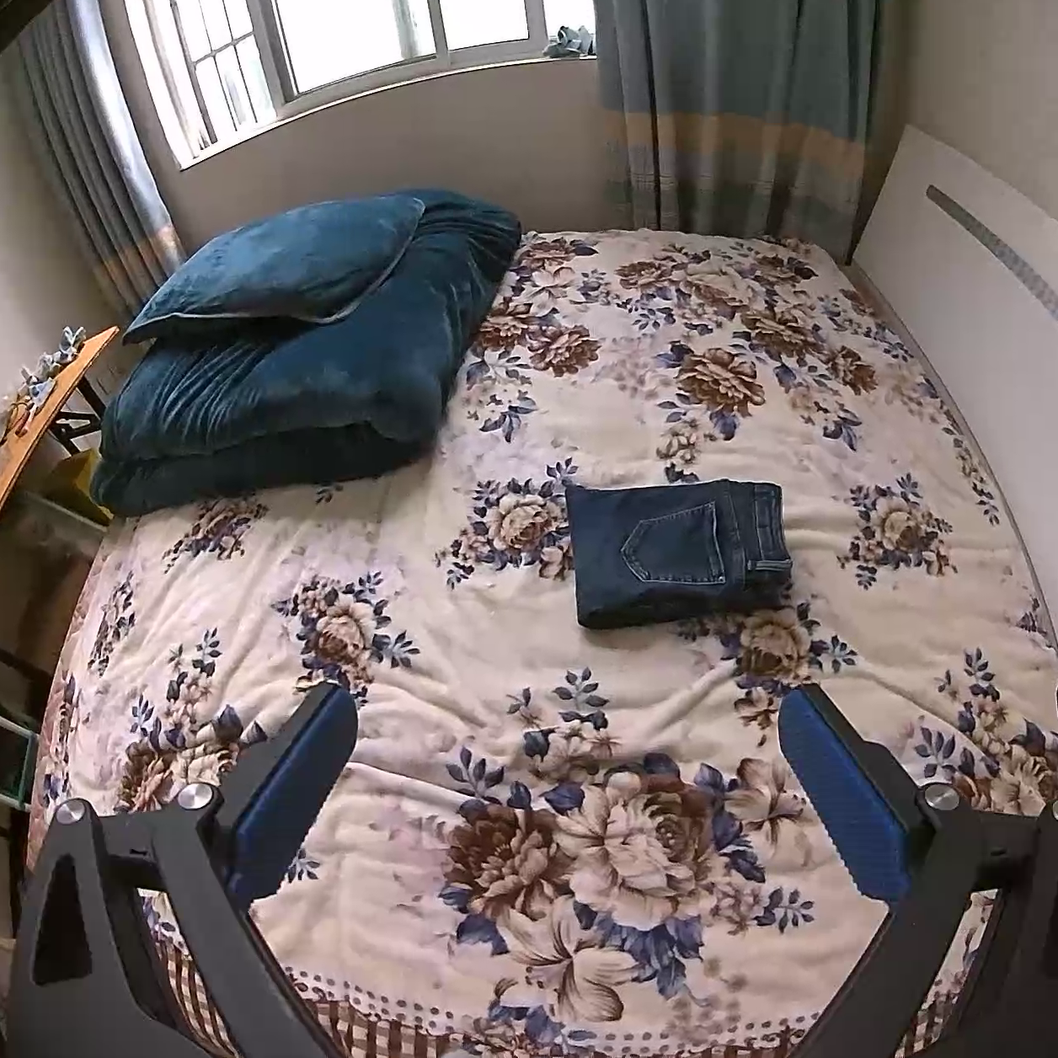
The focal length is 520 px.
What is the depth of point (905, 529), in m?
0.688
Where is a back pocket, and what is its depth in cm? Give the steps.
Location: (675, 546)
Edges: (622, 555), (717, 542)
Span in pixels = sqrt((717 - 622)^2 + (555 - 542)^2) = 96 px
Actual span ≈ 12.5 cm
Distance from the camera = focal length * actual span / span in pixels = 520 * 12.5 / 96 = 67.7 cm
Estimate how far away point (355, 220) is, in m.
0.828
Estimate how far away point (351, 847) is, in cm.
50.0
